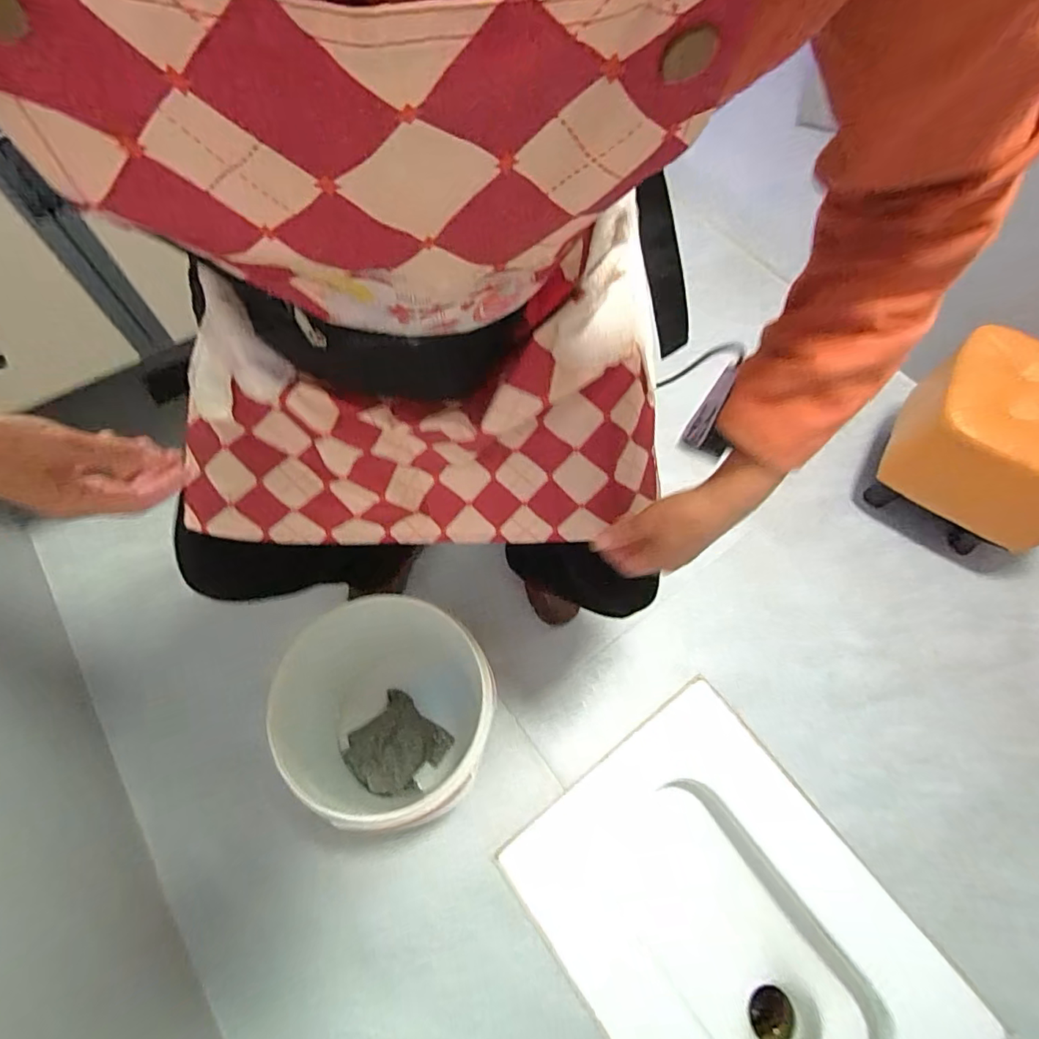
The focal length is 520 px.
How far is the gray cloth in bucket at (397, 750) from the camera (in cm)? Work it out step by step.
Edge pixels: (425, 716), (362, 786)
True size ≈ 14.8 cm
Apparent size = √((425 - 362)² + (786 - 716)²) = 94 px
Distance from the camera = focal length · true size / apparent size = 520 · 14.8 / 94 = 81.9 cm
